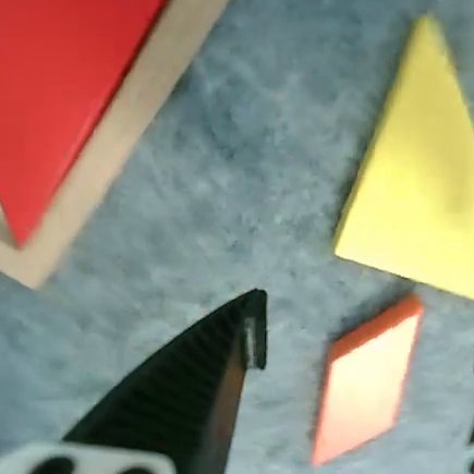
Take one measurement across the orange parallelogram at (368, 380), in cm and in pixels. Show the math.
Real span ≈ 2.7 cm
Opposite edges: (325, 370), (404, 389)
Span in the image = √((404 - 325)² + (389 - 370)²) = 81 px
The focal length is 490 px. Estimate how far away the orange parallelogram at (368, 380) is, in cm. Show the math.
Distance from the camera = focal length · real span / span in the image = 490 · 2.7 / 81 = 16.3 cm
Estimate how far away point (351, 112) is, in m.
0.138
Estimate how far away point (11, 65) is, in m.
0.123
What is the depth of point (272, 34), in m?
0.131
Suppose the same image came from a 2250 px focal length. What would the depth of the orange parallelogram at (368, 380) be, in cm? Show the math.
Distance from the camera = focal length · real span / span in the image = 2250 · 2.7 / 81 = 75.0 cm
